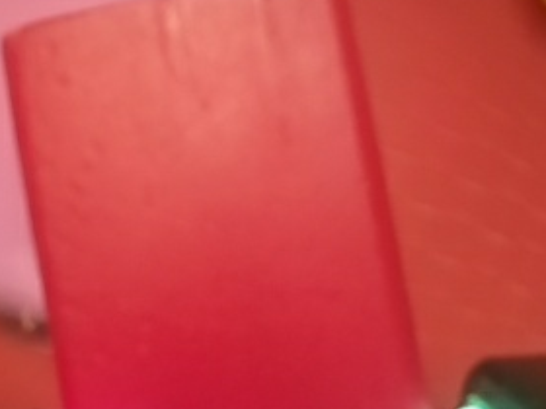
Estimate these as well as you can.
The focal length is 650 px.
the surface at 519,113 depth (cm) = 14.0
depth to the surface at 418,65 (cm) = 13.9
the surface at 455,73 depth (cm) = 13.9
